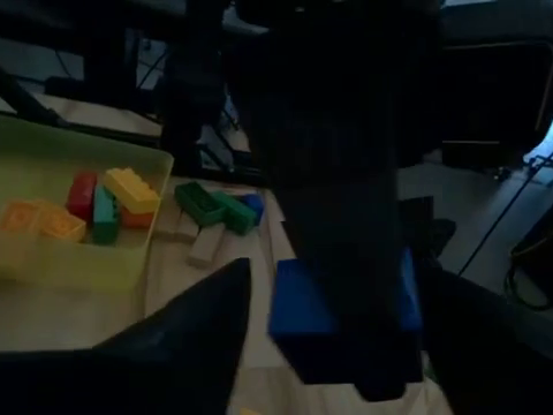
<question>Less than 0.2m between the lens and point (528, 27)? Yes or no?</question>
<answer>yes</answer>
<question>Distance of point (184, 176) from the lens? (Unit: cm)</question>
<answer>56.2cm or so.</answer>
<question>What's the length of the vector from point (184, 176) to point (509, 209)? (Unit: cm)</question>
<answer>~301.5cm</answer>
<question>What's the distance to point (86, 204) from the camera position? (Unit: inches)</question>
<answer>Estimated at 16.5in.</answer>
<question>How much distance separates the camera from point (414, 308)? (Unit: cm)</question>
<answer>Close to 8.4cm.</answer>
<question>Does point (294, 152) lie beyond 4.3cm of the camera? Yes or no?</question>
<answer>yes</answer>
